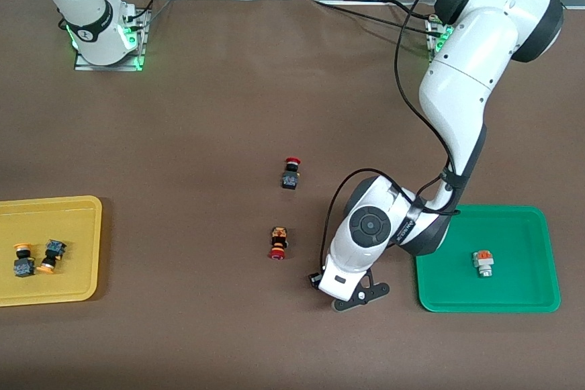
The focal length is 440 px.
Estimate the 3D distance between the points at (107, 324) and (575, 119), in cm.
133.4
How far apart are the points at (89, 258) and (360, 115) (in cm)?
79.3
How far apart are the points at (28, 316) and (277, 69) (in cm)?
90.2
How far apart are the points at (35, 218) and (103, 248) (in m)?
0.201
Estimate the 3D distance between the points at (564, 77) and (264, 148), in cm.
87.8
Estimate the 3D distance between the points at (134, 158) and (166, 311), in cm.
41.9
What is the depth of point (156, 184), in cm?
114.3
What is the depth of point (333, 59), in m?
1.254
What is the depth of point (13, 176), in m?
1.146
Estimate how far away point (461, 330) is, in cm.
102.0
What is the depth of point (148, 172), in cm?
115.0
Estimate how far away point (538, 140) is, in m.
1.181
